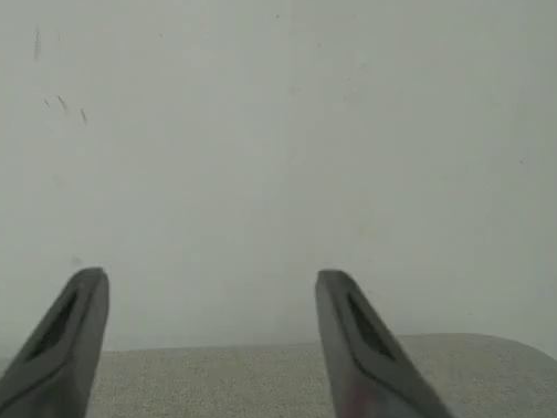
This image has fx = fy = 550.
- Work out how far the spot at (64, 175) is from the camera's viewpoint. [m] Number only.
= 0.518
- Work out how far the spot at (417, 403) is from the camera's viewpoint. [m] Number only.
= 0.074
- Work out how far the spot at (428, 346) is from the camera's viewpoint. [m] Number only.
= 0.503
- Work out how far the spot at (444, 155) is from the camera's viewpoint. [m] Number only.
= 0.566
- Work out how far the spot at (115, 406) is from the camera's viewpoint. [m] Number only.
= 0.381
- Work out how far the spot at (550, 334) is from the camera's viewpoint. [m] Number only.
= 0.660
